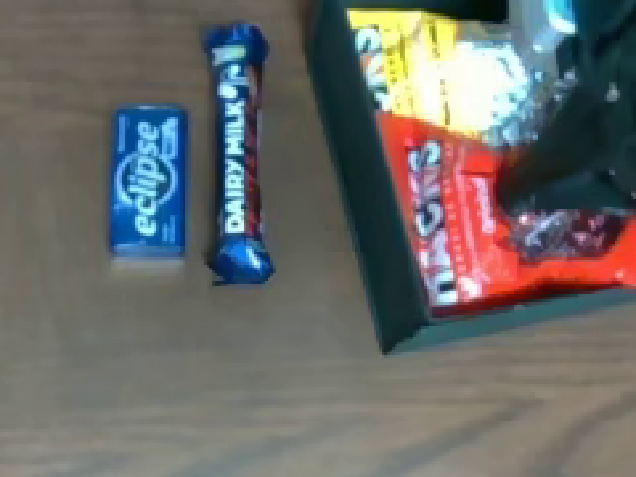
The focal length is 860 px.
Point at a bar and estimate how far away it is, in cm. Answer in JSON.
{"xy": [237, 152], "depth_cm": 44.7}
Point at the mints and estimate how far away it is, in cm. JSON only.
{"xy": [147, 184], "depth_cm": 44.6}
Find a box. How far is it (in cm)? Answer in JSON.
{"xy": [367, 200], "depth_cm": 44.1}
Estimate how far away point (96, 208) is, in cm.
46.4
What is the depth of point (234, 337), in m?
0.457
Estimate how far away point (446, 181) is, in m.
0.414
